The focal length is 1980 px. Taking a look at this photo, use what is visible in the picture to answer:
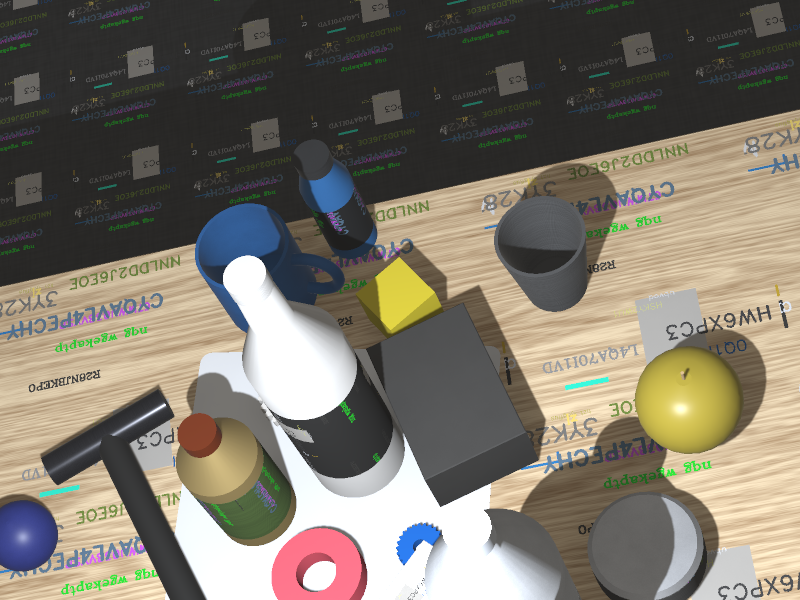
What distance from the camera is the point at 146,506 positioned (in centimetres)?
157.0

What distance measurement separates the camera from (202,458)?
57.21 inches

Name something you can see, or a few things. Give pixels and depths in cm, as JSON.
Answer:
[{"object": "box", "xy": [451, 405], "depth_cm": 151.2}, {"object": "cup", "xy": [544, 249], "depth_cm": 160.1}]

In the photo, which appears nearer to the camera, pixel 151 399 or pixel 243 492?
pixel 243 492

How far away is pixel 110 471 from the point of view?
159.7 cm

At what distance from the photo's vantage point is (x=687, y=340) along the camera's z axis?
1.553 m

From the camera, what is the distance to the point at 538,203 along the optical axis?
5.102ft

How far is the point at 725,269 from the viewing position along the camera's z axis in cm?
157.4

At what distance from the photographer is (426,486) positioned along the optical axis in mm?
1548

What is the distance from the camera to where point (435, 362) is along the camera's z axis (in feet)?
5.028

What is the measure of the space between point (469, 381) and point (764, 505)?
0.787 ft

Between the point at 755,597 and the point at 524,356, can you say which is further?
the point at 524,356

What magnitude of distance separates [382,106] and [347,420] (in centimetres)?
143.1

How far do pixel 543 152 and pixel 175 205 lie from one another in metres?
0.535

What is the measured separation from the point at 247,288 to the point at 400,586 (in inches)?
10.33

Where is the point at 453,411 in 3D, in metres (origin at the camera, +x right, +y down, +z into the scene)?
(0.041, 0.085, 1.509)

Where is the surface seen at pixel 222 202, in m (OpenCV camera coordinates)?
(-0.253, -0.139, 2.822)
